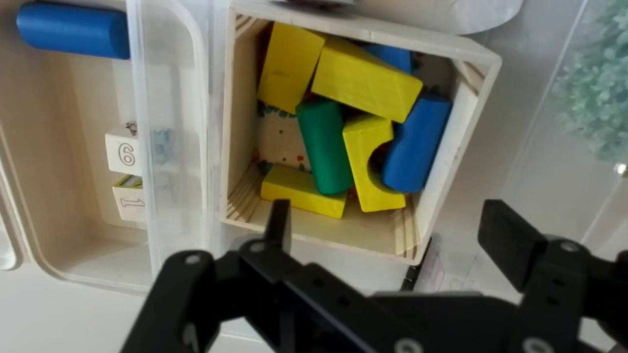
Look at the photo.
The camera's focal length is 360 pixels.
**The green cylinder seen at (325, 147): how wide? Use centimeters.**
2.5 centimeters

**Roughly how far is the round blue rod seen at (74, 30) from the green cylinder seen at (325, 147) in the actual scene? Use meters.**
0.172 meters

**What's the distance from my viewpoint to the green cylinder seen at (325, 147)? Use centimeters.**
23.0 centimeters

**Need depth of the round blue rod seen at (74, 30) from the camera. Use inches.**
8.8 inches

